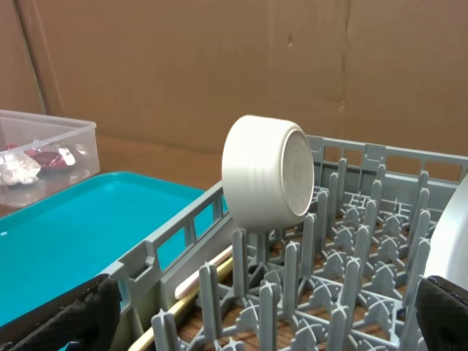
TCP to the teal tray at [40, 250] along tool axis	254 millimeters
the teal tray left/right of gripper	left
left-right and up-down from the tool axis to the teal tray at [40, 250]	left 293 millimeters / down 185 millimeters
